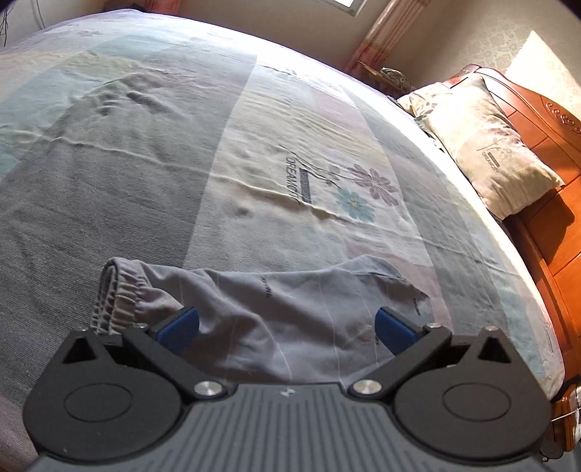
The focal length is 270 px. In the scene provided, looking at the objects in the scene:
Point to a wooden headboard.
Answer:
[545,153]

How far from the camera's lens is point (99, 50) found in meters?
0.39

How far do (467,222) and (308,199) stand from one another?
51.0cm

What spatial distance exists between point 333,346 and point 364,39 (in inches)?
99.08

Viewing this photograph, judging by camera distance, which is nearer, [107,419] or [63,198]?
[107,419]

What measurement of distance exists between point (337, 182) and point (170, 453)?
40.2cm

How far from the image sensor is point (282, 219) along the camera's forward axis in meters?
0.29

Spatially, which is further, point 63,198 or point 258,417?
point 63,198

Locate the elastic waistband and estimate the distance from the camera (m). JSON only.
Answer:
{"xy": [112, 297], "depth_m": 0.130}

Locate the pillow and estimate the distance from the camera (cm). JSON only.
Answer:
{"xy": [483, 153], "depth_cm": 81.2}

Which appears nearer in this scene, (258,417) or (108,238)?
(258,417)

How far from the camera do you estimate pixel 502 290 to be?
46.7cm

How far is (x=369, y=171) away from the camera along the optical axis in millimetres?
483

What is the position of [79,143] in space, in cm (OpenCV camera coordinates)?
(-24.0, -11.6, 22.8)

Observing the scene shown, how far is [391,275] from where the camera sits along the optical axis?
27.6 cm

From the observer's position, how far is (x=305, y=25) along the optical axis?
1762 millimetres

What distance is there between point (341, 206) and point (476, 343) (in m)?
0.31

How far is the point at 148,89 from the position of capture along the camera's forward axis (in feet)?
1.17

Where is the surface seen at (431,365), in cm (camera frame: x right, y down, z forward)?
(4.7, 4.0, 7.3)

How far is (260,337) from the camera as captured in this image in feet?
0.58
